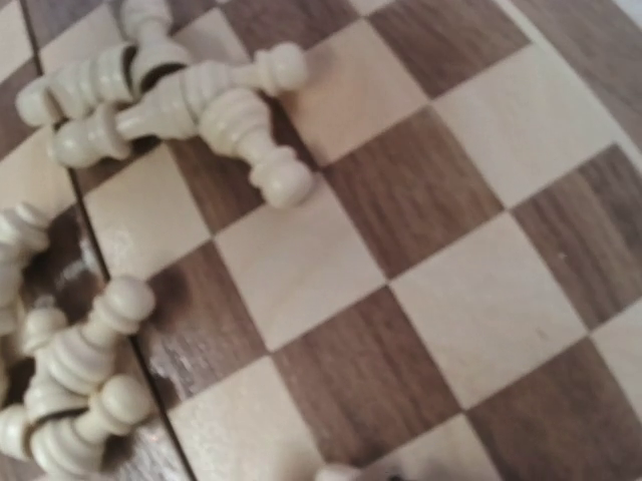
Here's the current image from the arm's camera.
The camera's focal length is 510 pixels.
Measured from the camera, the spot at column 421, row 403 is 10cm away.
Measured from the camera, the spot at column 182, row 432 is 11cm away.
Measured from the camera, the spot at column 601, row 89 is 11cm away.
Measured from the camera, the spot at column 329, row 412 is 10cm away.
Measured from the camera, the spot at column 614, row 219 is 10cm away.
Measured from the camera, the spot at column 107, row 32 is 14cm away.
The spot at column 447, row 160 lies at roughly 11cm from the camera.
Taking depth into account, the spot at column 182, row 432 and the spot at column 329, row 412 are 3cm apart.
